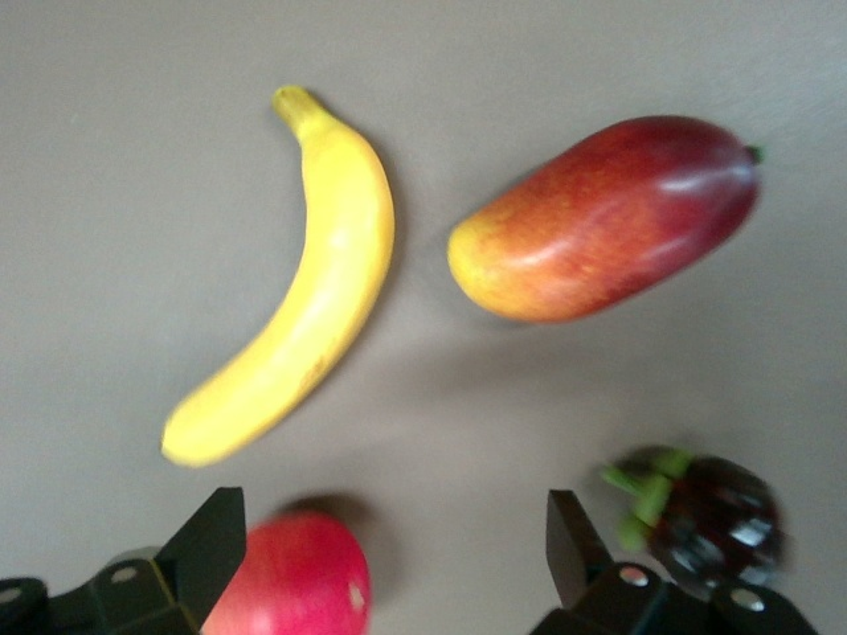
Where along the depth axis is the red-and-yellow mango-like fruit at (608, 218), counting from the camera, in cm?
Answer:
Maybe 18.1 cm.
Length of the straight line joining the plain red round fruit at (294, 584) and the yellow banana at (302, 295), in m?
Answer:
0.126 m or so.
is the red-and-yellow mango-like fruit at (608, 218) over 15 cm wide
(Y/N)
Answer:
N
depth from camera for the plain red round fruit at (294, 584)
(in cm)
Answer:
I'd estimate 22.2 cm.
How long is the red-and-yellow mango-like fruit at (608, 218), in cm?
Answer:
close to 11.7 cm
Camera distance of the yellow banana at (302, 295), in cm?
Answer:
Roughly 22.0 cm from the viewpoint.
